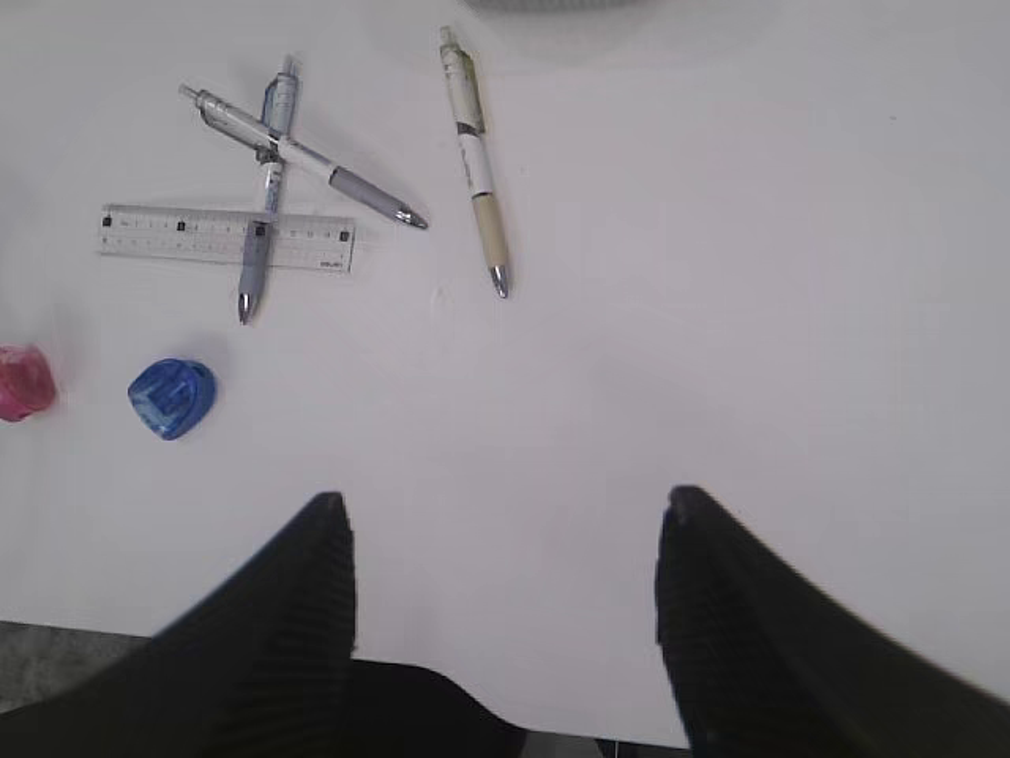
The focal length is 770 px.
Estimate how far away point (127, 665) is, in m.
0.075
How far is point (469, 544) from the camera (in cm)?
39.9
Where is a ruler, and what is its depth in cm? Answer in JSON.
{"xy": [226, 237], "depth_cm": 43.0}
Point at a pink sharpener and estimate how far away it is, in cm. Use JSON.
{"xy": [24, 384], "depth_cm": 42.5}
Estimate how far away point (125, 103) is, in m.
0.452
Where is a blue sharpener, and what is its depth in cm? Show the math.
Location: (171, 397)
Edge pixels: (144, 424), (203, 364)
Span in pixels = √((203 − 144)² + (424 − 364)²) = 84 px
Actual span ≈ 4.3 cm
Depth = focal length × actual span / span in pixels = 770 × 4.3 / 84 = 39.4 cm
